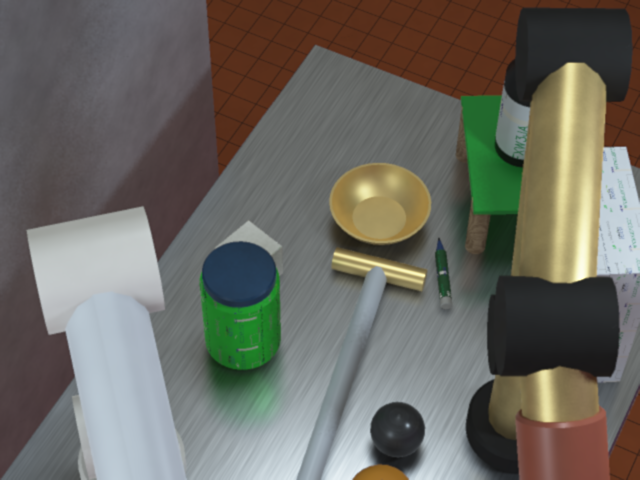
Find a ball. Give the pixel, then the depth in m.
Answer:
(397, 429), 1.564 m

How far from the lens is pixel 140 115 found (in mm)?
1984

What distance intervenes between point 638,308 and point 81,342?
0.66 meters

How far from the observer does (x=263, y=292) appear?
1.57 m

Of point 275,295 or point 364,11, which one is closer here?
point 275,295

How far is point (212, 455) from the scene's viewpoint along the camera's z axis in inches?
63.24

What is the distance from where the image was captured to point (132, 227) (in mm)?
1153

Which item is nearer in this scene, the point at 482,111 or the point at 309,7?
the point at 482,111

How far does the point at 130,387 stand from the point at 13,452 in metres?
0.96

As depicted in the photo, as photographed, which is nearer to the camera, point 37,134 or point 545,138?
point 545,138

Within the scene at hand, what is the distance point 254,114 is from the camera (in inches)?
117.41

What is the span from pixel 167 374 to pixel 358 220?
0.31 metres

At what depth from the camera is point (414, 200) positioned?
1.80m

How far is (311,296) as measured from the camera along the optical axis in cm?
173.2

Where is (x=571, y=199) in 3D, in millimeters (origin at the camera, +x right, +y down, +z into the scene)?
(202, -32, 1187)

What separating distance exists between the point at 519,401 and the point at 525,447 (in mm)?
345

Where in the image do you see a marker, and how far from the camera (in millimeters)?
(443,276), 1734 millimeters

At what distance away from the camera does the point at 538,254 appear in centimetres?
117.4

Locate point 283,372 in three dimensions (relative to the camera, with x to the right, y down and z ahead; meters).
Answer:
(-0.041, 0.150, 1.670)
